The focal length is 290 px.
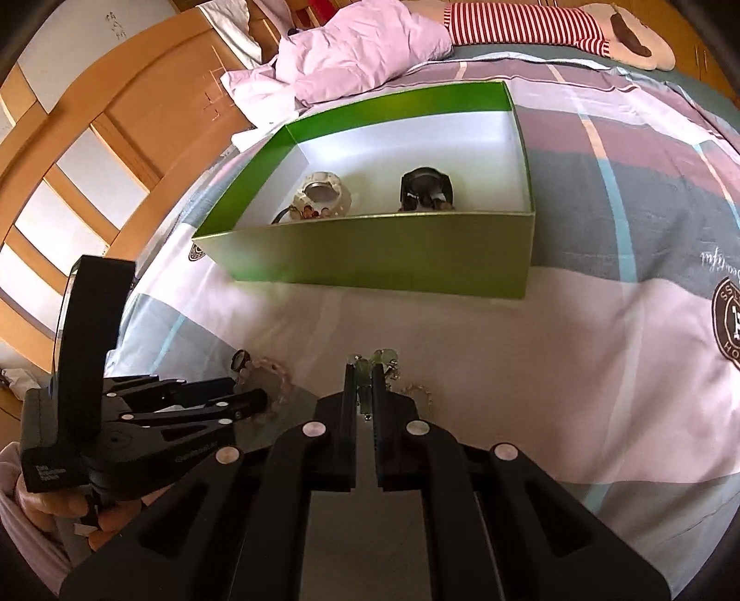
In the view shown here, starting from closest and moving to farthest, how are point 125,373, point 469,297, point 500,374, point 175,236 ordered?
point 500,374 < point 469,297 < point 125,373 < point 175,236

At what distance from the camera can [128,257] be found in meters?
0.428

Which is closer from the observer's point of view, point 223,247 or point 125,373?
point 223,247

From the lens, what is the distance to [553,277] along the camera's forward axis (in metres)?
0.157

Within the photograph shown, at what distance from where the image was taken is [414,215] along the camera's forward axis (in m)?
0.130

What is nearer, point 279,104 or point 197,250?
point 197,250

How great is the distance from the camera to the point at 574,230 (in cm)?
16.5

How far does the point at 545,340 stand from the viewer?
141 mm

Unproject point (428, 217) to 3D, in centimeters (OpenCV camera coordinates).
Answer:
(2.9, -4.0, 12.8)

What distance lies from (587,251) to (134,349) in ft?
1.759

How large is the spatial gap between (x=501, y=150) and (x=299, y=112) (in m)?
0.414

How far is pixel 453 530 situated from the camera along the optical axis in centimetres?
4.2

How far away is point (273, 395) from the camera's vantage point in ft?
0.632

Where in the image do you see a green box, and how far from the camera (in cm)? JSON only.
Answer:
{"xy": [370, 259], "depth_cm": 17.5}

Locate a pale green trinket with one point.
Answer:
[366,370]

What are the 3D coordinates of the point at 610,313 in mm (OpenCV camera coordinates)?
(152, 7, 128)

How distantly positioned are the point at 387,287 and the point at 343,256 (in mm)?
39

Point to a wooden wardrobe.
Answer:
(93,139)

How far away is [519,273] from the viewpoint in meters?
0.141

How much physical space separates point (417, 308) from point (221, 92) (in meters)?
0.731
